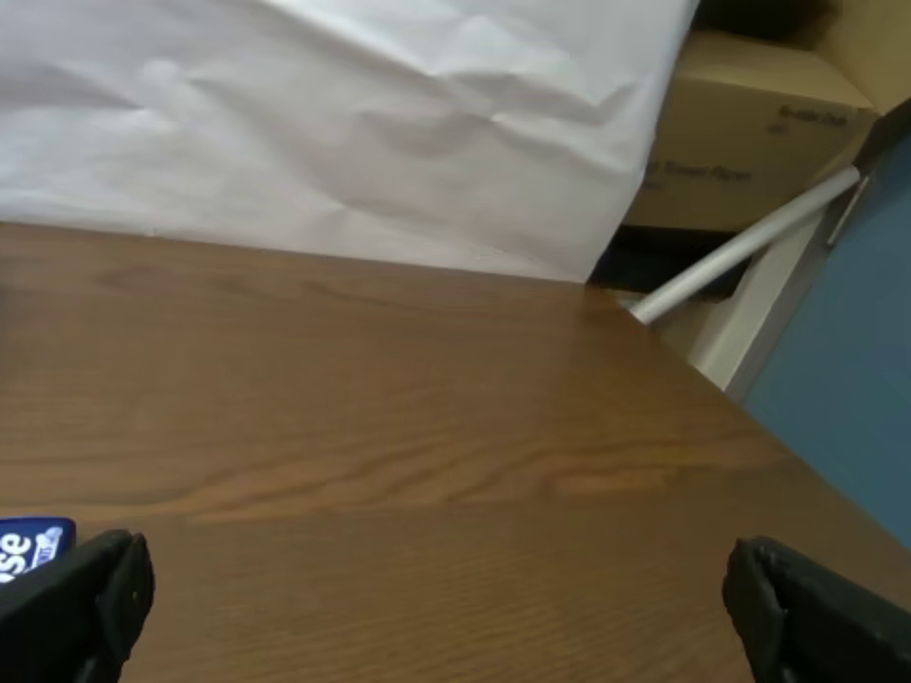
- What left/right and up/down correction puts the blue packet at (x=16, y=543) dead ahead of the jaws, in cm? A rough figure will do. Digits only. Use signs: + is right and up.
= [-18, -11]
- After a 20 centimeters push forward along its pointing axis, is the end effector still shy of the blue packet at (x=16, y=543)? (Y/N)
= N.
